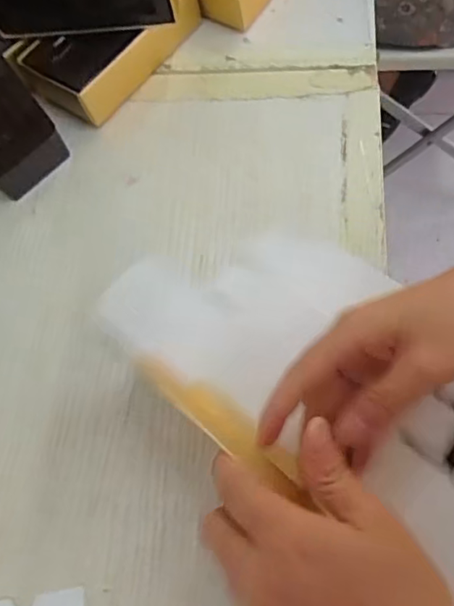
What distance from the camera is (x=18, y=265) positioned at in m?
0.36

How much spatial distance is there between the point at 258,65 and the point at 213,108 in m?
0.05

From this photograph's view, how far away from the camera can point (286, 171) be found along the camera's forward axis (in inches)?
13.69

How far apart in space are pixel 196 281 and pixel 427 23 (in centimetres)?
56.9

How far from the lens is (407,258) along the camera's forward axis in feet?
3.52

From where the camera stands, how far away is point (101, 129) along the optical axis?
0.38 m

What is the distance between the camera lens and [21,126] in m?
0.34

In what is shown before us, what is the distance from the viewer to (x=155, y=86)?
1.272 feet

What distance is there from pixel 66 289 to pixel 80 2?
0.596ft

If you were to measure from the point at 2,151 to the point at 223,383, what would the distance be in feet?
0.62

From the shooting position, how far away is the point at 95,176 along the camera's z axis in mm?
372

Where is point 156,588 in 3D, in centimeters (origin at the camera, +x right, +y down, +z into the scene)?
(-3.0, 13.9, 27.4)

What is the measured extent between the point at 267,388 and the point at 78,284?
5.22 inches

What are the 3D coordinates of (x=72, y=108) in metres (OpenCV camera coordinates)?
(-0.100, -0.133, 0.389)

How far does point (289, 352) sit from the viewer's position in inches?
12.02

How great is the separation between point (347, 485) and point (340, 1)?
34.2cm

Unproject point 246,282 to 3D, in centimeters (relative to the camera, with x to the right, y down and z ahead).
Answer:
(1.6, -1.3, 32.3)

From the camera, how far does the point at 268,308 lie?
0.32m
